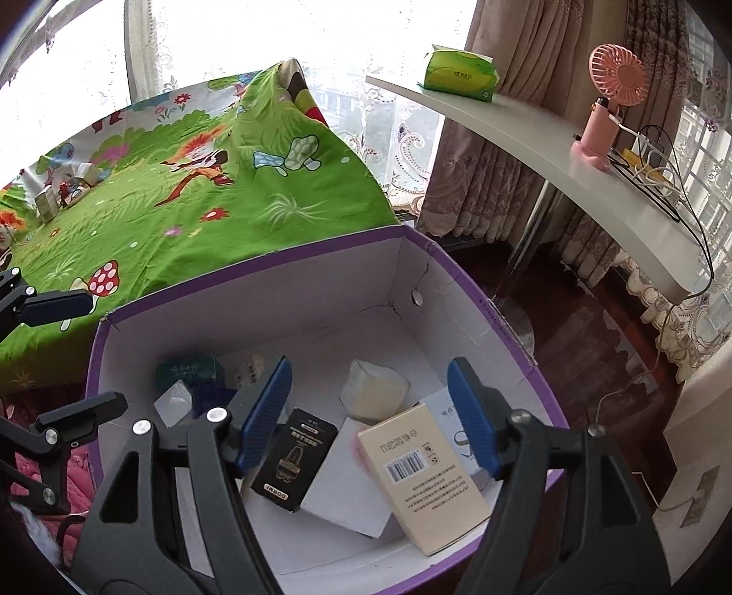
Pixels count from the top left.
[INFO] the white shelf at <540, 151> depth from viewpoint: 23 centimetres.
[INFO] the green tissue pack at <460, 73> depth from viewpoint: 37 centimetres.
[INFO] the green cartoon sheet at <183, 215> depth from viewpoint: 27 centimetres.
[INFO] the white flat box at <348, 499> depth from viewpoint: 17 centimetres.
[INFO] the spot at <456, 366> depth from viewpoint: 11 centimetres.
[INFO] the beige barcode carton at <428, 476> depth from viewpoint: 14 centimetres.
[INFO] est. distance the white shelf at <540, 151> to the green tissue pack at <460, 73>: 26 centimetres.
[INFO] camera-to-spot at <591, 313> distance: 109 centimetres.
